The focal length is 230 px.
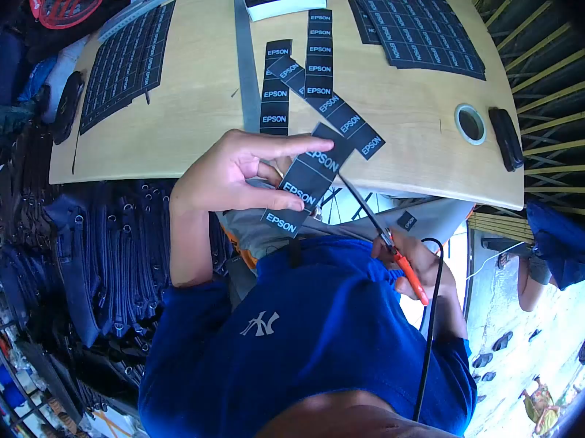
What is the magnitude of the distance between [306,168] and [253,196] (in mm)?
54

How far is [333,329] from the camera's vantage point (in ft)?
0.730

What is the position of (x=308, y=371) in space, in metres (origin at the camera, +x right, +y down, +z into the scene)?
(0.015, 0.134, 0.164)

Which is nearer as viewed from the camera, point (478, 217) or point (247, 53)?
point (247, 53)

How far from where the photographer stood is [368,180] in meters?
0.277

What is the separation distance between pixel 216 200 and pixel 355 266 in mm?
348

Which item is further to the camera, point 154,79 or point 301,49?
point 154,79

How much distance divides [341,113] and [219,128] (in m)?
0.172

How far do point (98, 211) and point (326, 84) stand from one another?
2.021 ft

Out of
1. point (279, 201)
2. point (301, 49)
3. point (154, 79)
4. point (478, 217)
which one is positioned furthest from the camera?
point (478, 217)

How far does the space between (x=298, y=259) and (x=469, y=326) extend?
54.21 inches

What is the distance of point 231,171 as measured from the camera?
182 mm

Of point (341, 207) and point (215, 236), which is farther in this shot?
point (341, 207)

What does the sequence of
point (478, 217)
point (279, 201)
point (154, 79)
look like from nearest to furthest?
point (279, 201) → point (154, 79) → point (478, 217)

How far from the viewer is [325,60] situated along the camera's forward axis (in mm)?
268

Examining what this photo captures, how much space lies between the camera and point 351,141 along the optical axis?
0.900 feet

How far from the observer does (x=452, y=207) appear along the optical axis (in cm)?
48.5

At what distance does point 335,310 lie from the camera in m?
0.262

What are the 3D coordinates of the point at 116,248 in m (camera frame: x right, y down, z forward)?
(-0.474, 0.078, 0.463)

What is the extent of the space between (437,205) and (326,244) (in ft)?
1.045

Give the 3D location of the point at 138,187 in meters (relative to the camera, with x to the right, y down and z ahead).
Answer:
(-0.475, -0.098, 0.571)

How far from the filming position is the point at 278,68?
0.276 metres

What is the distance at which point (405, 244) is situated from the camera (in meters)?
0.244
